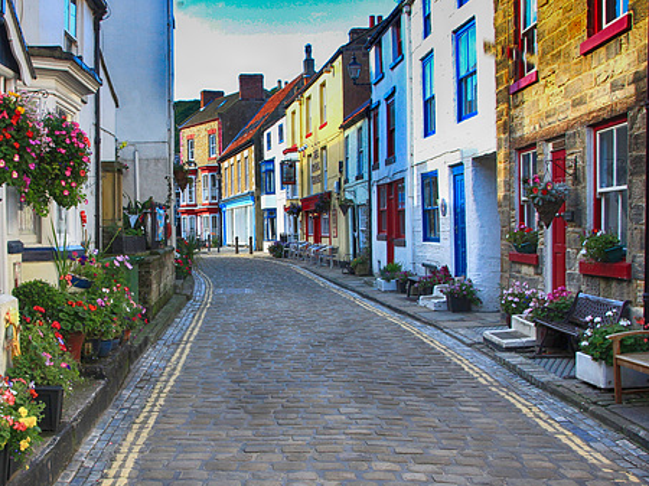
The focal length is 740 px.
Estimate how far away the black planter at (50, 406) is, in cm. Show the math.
Endpoints: (49, 385), (49, 432)
Real size ~ 36.8 cm
Apparent size = 432 - 385 = 47 px
Distance from the camera = focal length * real size / apparent size = 740 * 36.8 / 47 = 579.4 cm
